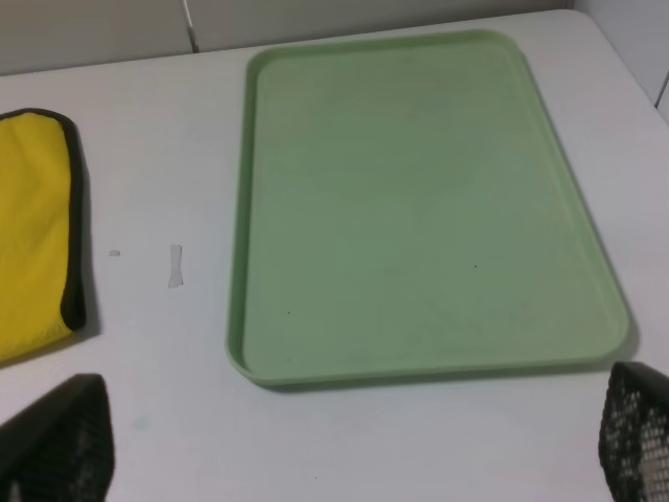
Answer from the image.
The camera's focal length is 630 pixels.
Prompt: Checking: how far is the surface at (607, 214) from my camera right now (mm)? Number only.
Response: 508

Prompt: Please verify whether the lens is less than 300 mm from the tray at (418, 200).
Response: no

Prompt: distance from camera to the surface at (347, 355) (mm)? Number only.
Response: 434

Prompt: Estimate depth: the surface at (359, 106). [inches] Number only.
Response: 23.7

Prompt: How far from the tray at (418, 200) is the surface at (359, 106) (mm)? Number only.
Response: 132

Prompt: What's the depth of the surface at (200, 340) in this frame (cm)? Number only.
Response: 44.5

